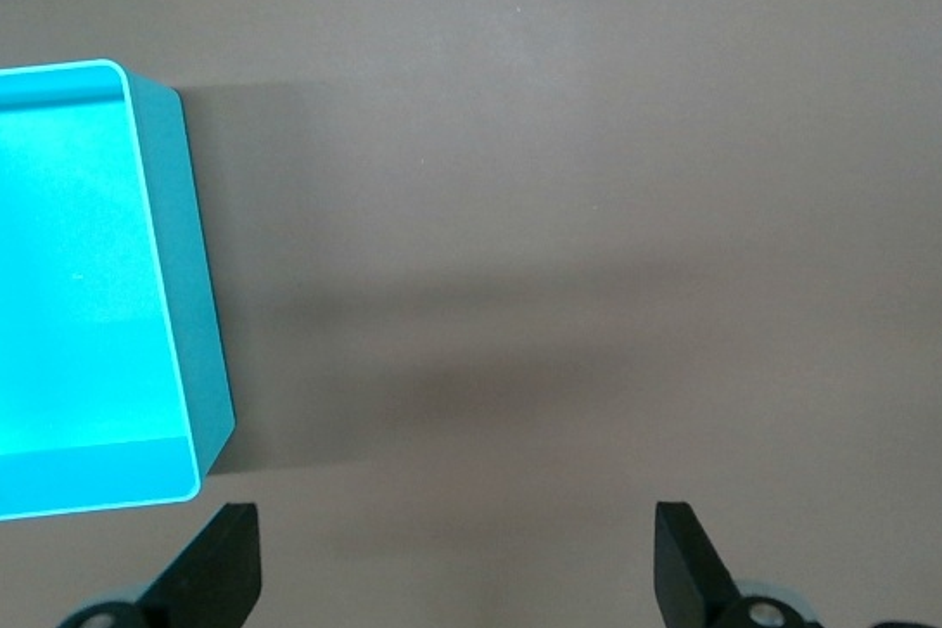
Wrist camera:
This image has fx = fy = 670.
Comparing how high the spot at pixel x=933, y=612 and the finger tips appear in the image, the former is lower.
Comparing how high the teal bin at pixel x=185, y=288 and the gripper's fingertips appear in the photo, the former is higher.
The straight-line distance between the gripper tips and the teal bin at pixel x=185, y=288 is 42.0cm.
